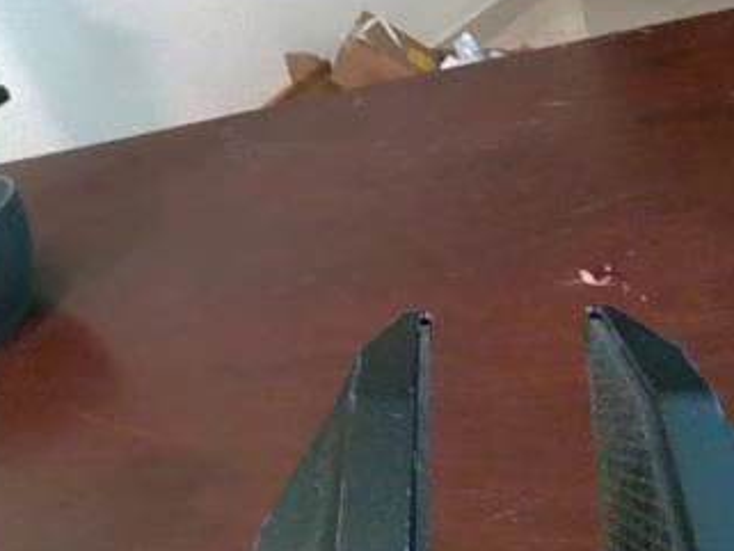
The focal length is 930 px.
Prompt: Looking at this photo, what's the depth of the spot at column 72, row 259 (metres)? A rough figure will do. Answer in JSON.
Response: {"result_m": 0.56}

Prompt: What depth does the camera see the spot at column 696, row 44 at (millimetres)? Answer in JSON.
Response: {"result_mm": 505}

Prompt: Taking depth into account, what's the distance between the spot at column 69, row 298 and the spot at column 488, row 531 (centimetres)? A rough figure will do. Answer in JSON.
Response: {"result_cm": 32}

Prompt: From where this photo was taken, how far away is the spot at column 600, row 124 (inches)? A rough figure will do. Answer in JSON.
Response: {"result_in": 18}

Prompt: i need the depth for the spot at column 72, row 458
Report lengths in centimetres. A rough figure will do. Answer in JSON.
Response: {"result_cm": 38}

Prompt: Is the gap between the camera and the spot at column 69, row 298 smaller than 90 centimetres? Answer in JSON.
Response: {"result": true}

